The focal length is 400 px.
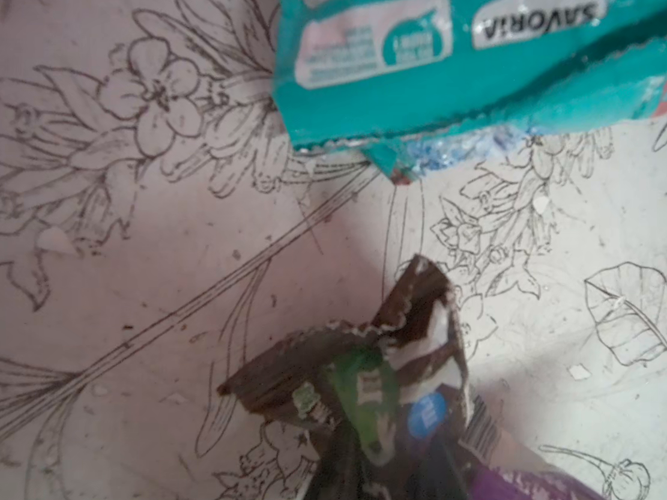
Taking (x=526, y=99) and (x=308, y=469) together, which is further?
(x=308, y=469)

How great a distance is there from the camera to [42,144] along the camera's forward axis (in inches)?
3.62

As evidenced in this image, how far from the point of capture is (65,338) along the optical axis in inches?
3.87

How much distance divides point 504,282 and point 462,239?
0.76 inches

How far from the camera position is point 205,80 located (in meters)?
0.095

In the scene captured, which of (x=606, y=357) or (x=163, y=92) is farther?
(x=606, y=357)

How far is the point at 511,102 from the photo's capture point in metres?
0.074

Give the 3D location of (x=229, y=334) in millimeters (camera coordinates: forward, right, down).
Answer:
(105, -25, 19)

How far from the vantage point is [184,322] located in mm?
102

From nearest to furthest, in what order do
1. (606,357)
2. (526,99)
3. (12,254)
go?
1. (526,99)
2. (12,254)
3. (606,357)

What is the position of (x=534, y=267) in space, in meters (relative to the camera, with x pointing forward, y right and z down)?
(0.119, 0.063, 0.005)

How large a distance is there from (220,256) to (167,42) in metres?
0.047

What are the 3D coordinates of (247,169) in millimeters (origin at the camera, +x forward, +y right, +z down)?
(100, -20, -19)

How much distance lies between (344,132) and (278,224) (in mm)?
30

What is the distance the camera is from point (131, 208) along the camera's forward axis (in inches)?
3.80

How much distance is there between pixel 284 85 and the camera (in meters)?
0.078

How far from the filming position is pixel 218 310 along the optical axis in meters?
0.104

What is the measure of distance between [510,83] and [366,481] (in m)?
0.076

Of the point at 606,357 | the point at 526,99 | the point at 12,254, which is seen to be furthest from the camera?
the point at 606,357

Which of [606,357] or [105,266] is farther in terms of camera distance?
[606,357]

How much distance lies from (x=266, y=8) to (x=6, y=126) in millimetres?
59

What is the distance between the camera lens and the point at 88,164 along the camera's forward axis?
9.4cm

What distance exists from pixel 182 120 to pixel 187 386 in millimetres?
59
